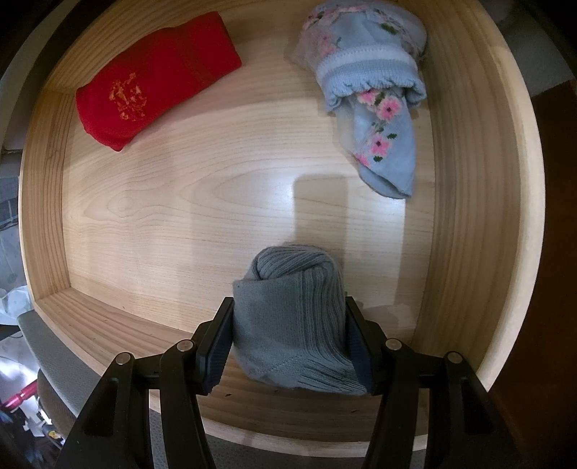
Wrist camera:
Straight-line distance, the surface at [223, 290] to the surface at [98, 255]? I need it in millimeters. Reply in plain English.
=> Approximately 154 millimetres.
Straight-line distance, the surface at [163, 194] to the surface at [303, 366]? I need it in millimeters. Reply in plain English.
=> Approximately 139 millimetres.
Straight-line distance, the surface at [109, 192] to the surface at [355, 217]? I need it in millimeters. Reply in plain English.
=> Approximately 202 millimetres.
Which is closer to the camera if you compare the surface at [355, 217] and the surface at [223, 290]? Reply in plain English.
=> The surface at [355, 217], I think.
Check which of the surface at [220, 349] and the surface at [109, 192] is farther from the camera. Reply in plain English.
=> Farther: the surface at [109, 192]
